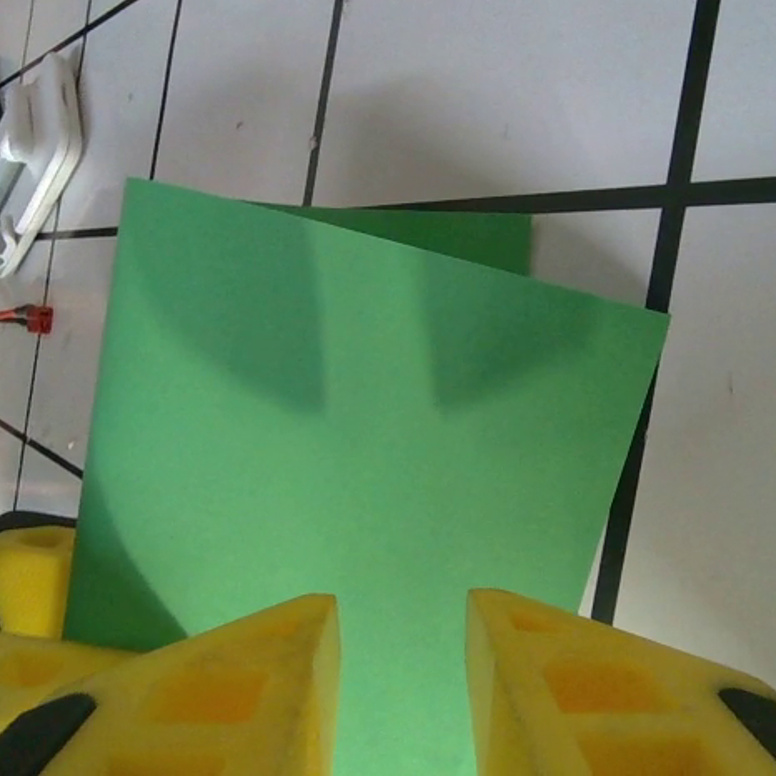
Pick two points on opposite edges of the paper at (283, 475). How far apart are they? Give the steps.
Physical span: about 9.4 cm
Endpoints: (90, 448), (603, 521)
Span in the image = sqrt((603 - 90)^2 + (521 - 448)^2) = 518 px
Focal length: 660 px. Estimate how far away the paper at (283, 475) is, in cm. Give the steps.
Distance from the camera = focal length * physical span / span in the image = 660 * 9.4 / 518 = 12.0 cm
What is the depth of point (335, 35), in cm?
17.6
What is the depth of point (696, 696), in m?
0.062
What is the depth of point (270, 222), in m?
0.115
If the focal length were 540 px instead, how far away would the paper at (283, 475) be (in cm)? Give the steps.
Distance from the camera = focal length * physical span / span in the image = 540 * 9.4 / 518 = 9.8 cm
